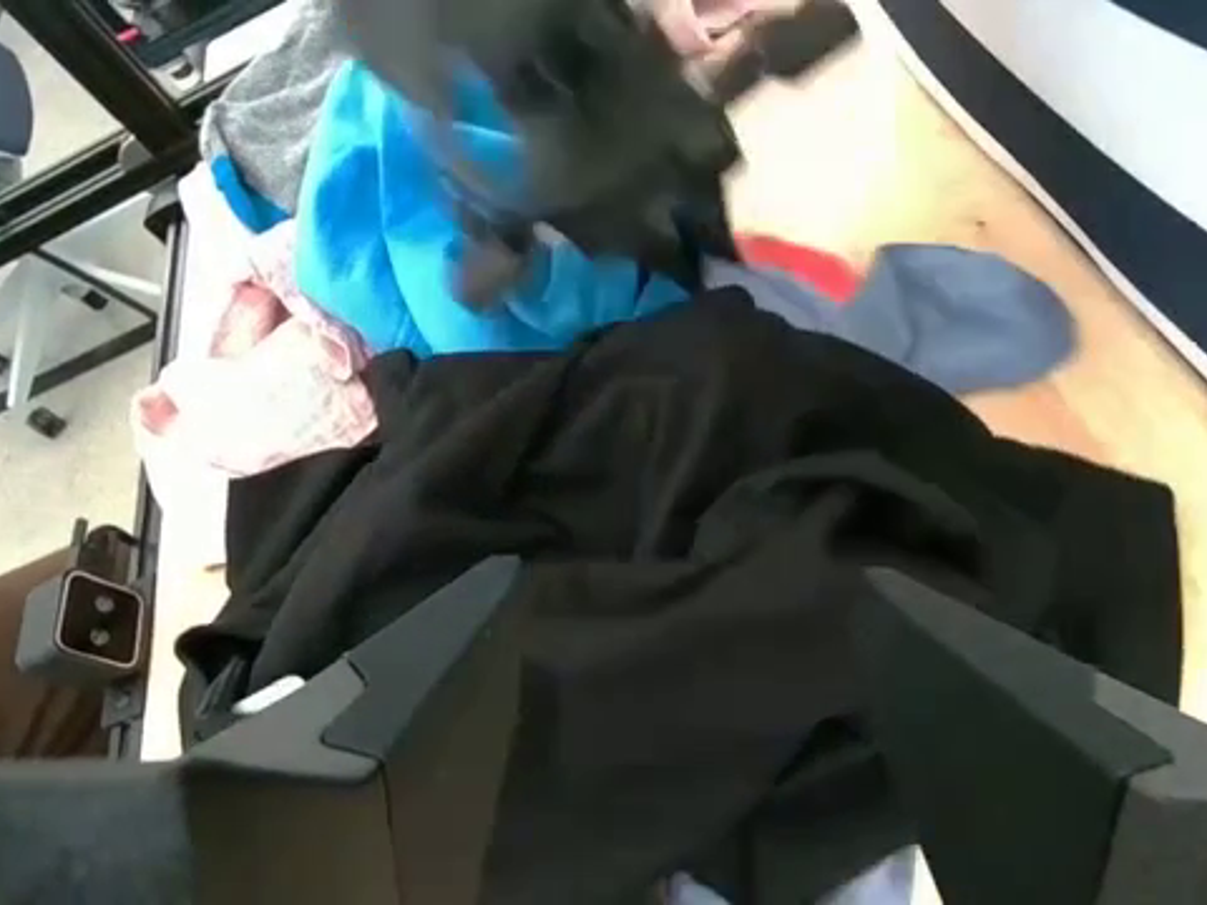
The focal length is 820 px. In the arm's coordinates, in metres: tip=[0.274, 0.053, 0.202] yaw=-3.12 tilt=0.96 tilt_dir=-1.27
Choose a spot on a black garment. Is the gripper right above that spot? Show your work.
Black garment: pixel (687, 526)
Going straight down, the gripper lands at: (858, 791)
Error right in the image ≈ -0.036 m
Error up in the image ≈ 0.075 m
Image right, in the arm's axes = (cos(yaw), sin(yaw)) = (cos(-3.12), sin(-3.12)) = (-1.000, -0.022)
Image up, in the arm's axes = (-sin(yaw), cos(yaw)) = (0.022, -1.000)
Move = error right × image right + error up × image up = -0.036 × (-1.000, -0.022) + 0.075 × (0.022, -1.000) = (0.038, -0.074) m
Goal = tip + move = (0.274, 0.053) + (0.038, -0.074) = (0.312, -0.021) m
Distance to move = √(0.038² + (-0.074)²) = 0.083 m
Lined up (within 0.02 m)? 0.083 ≥ 0.02, so no
